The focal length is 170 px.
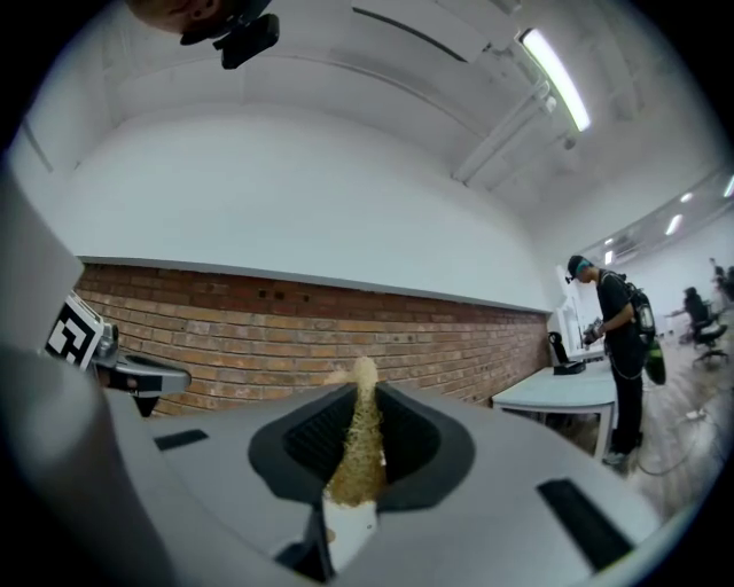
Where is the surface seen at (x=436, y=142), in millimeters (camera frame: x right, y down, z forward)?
(714, -1637, 1414)

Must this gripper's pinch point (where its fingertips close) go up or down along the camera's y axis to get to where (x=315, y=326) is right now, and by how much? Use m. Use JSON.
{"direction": "down", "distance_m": 0.076}

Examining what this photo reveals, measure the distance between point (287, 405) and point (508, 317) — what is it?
75.27 inches

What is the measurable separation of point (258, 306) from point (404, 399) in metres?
0.751

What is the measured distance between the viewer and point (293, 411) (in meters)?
0.065

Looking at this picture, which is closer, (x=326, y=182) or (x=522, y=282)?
(x=326, y=182)

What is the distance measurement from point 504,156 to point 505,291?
1.744 metres

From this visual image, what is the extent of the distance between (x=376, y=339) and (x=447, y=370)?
0.499 meters

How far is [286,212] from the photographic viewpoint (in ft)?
2.249

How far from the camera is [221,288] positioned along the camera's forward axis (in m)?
0.612

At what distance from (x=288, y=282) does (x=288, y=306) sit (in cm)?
11.2

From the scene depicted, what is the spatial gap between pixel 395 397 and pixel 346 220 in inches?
32.88

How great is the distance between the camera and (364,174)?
965 millimetres

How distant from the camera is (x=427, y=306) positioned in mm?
1007

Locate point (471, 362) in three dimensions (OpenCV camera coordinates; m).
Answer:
(0.692, 0.447, 1.027)

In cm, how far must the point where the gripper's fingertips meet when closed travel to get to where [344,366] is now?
67.5

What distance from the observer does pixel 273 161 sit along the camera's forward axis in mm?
742

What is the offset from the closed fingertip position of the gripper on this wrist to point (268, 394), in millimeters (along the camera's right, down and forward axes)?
(-385, 333, 464)

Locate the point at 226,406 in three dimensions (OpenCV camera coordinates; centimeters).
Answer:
(-54.9, 42.4, 48.7)

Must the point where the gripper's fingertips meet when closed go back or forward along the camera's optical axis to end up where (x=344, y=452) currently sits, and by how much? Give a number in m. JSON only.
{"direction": "back", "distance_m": 0.019}

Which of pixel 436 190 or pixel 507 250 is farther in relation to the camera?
pixel 507 250

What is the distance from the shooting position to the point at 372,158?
1064mm

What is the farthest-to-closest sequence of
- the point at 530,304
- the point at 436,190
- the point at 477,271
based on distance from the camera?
the point at 530,304 → the point at 436,190 → the point at 477,271

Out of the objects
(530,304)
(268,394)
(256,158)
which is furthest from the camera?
(530,304)

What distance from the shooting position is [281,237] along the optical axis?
64.4 cm

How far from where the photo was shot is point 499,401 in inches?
36.44

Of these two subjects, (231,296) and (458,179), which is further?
(458,179)
